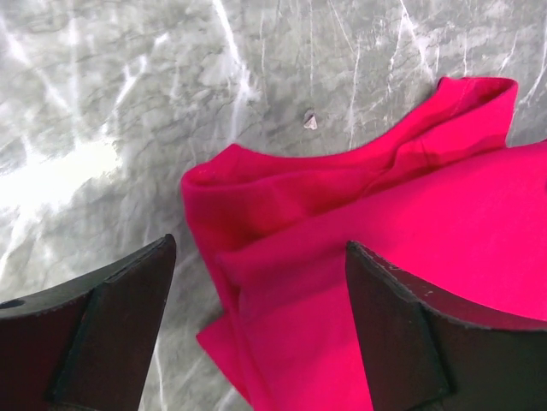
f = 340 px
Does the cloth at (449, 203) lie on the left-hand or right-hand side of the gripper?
Right
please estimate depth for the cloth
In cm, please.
18.6 centimeters
